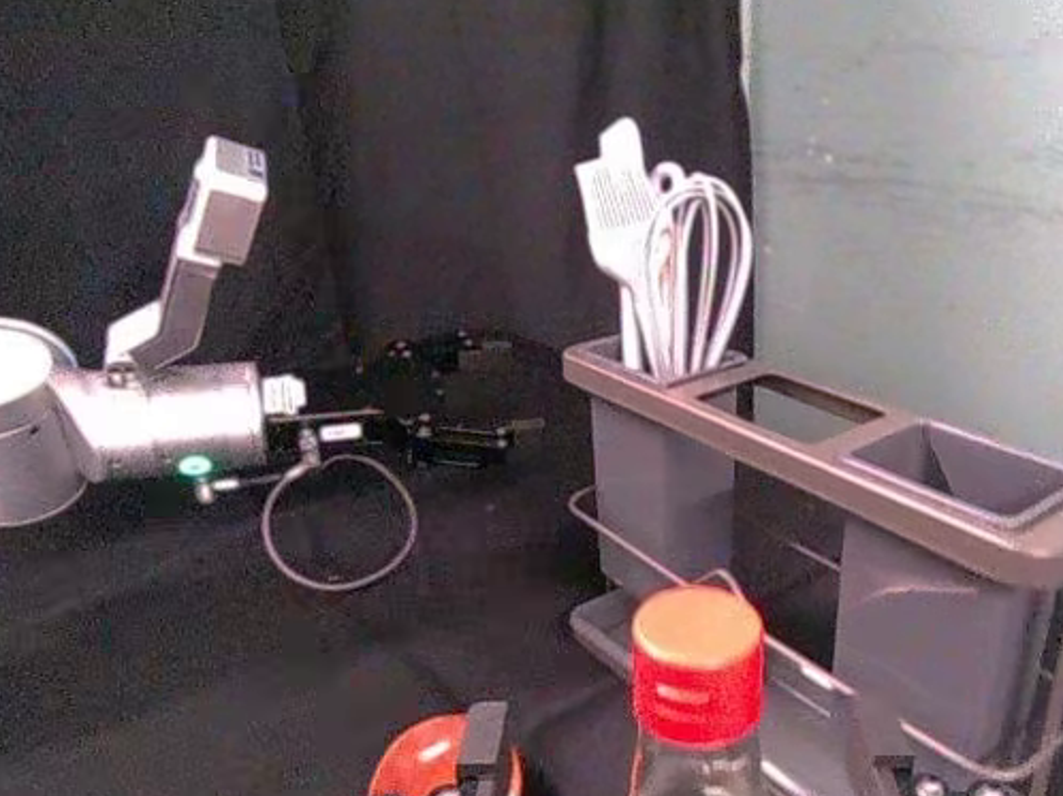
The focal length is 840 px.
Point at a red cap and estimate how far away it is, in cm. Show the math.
Location: (696, 637)
Endpoints: (697, 587), (697, 745)
Size in pixels = 745 − 587 = 158 px
Actual size ≈ 3.5 cm
Distance = focal length × actual size / size in pixels = 840 × 3.5 / 158 = 18.6 cm
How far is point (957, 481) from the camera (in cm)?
30.0
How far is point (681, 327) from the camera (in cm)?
38.0
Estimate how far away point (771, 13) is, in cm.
94.1
